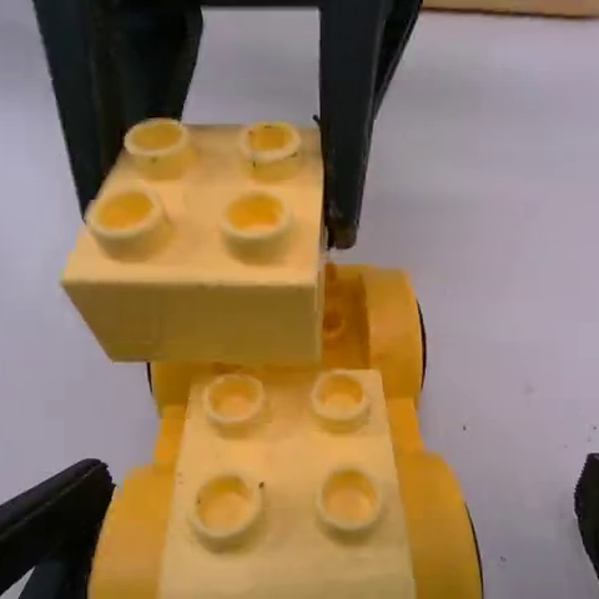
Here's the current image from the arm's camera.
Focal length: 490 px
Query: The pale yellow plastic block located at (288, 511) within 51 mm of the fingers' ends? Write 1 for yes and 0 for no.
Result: 1
